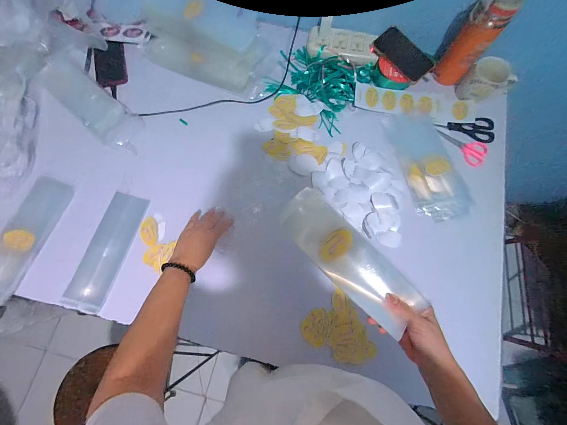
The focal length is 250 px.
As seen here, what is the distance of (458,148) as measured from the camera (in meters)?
0.66

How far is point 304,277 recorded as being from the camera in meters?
0.56

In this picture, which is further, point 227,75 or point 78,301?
point 227,75

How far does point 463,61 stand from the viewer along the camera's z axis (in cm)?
64.9

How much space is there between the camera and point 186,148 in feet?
2.15

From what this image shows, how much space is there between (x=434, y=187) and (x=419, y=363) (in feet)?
1.35

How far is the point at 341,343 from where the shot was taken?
20.78 inches

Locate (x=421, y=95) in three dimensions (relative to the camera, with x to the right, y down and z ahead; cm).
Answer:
(39.2, -33.2, 69.6)

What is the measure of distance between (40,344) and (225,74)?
155.6 centimetres

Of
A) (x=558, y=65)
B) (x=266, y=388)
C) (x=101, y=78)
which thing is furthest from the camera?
(x=101, y=78)

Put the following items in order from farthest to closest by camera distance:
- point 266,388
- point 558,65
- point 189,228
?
point 558,65
point 189,228
point 266,388

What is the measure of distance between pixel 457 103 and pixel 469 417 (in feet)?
2.34

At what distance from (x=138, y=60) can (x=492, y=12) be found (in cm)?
89.2

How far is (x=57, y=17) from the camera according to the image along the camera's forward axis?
2.263ft

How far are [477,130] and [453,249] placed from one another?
0.33m

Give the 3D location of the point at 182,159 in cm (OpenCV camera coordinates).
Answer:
(-26.7, -14.0, 64.7)

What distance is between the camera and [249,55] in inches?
25.99

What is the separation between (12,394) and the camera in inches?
46.01

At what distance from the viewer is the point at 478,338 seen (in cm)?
63.6

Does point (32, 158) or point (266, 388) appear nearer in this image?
point (266, 388)

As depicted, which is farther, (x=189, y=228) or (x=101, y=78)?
(x=101, y=78)

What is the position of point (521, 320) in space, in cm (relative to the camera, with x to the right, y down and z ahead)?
(120.4, 54.4, 124.2)

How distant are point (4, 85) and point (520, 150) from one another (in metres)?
1.37
